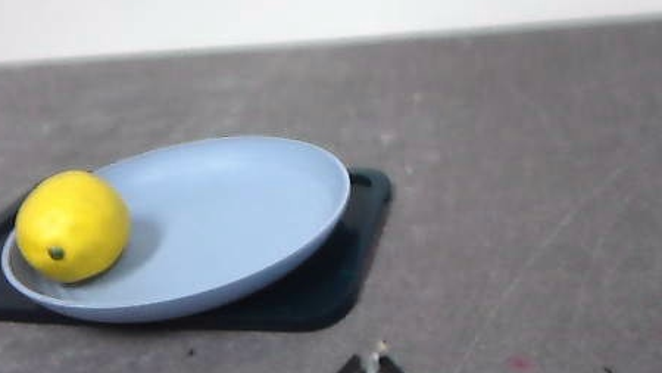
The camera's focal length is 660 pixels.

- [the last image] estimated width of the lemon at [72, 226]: 6 cm
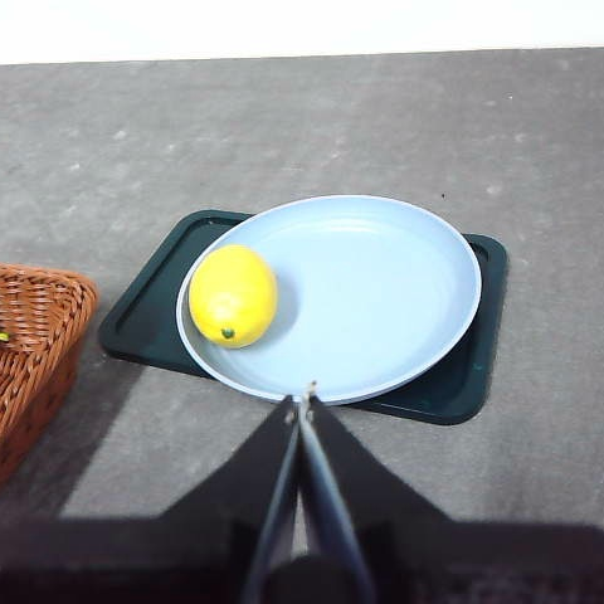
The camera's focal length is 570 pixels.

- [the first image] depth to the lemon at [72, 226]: 35 cm
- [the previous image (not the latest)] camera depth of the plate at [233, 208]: 43 cm
